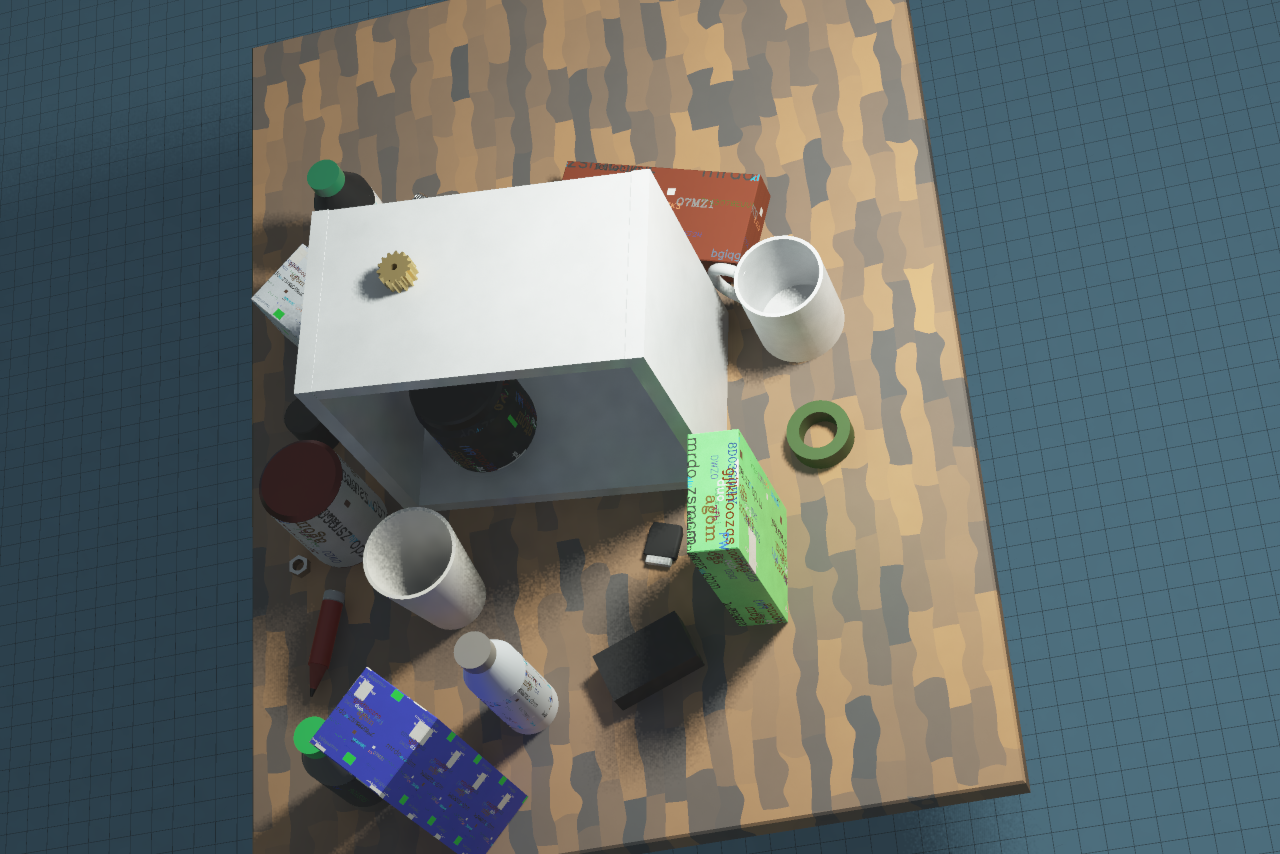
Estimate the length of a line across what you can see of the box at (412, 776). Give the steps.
True span: about 6.8 cm
Edge pixels: (392, 804), (449, 729)
Span in pixels = sqrt((449 - 392)^2 + (804 - 729)^2) = 94 px
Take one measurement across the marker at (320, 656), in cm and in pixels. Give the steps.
True span: about 9.2 cm
Edge pixels: (311, 696), (335, 590)
Span in pixels = sqrt((335 - 311)^2 + (696 - 590)^2) = 109 px
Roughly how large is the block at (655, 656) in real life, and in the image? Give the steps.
True span: about 7.7 cm
Edge pixels: (606, 684), (690, 637)
Span in pixels = sqrt((690 - 606)^2 + (684 - 637)^2) = 96 px
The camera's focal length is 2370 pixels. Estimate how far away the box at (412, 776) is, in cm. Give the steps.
Depth = focal length * true span / span in pixels = 2370 * 6.8 / 94 = 171.4 cm
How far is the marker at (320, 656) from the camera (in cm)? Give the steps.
Depth = focal length * true span / span in pixels = 2370 * 9.2 / 109 = 200.0 cm
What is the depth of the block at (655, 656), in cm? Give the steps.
Depth = focal length * true span / span in pixels = 2370 * 7.7 / 96 = 190.1 cm
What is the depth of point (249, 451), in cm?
313.1
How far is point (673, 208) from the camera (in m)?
2.04
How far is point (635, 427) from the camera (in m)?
1.99
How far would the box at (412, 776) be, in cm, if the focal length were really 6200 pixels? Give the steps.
Depth = focal length * true span / span in pixels = 6200 * 6.8 / 94 = 448.5 cm
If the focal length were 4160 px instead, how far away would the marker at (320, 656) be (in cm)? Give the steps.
Depth = focal length * true span / span in pixels = 4160 * 9.2 / 109 = 351.1 cm
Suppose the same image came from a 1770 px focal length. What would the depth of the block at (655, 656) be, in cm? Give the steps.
Depth = focal length * true span / span in pixels = 1770 * 7.7 / 96 = 142.0 cm
